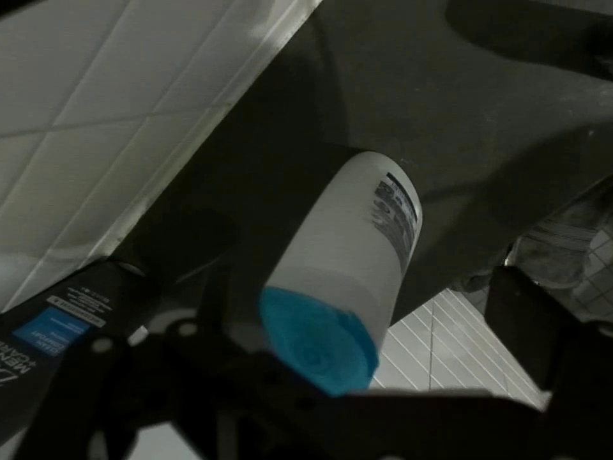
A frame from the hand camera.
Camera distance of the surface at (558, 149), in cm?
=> 31.7
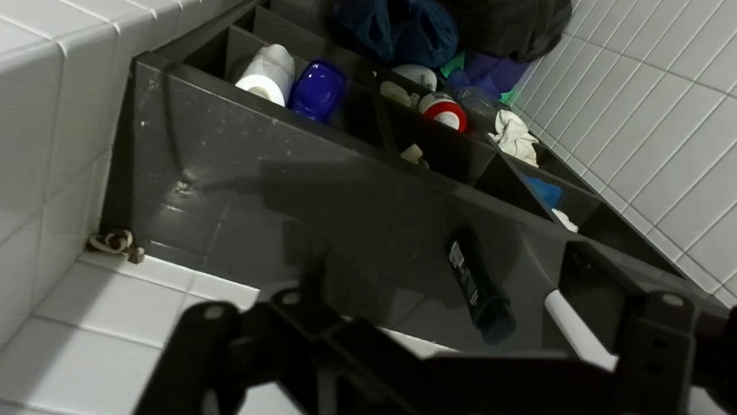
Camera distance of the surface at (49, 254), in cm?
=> 35.1
